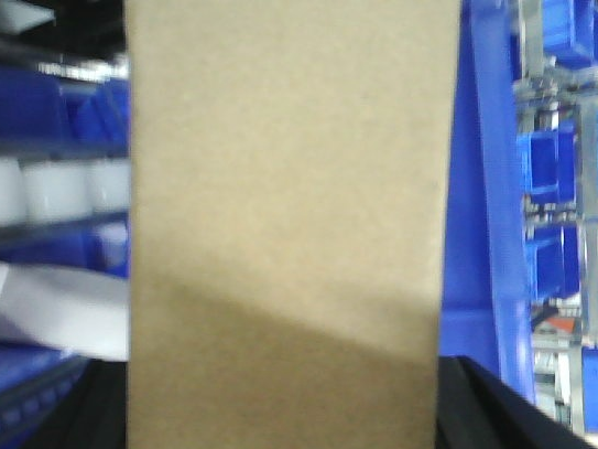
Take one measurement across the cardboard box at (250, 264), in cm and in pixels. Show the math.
Real span ≈ 4.8 cm
Opposite edges: (131, 264), (442, 264)
Span in pixels = 442 - 131 = 311 px
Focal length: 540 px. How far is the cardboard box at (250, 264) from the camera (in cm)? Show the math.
Depth = focal length · real span / span in pixels = 540 · 4.8 / 311 = 8.3 cm
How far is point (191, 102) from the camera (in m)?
0.08
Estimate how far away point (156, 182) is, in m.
0.08
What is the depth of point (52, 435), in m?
0.08
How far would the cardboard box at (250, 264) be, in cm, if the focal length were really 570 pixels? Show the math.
Depth = focal length · real span / span in pixels = 570 · 4.8 / 311 = 8.8 cm
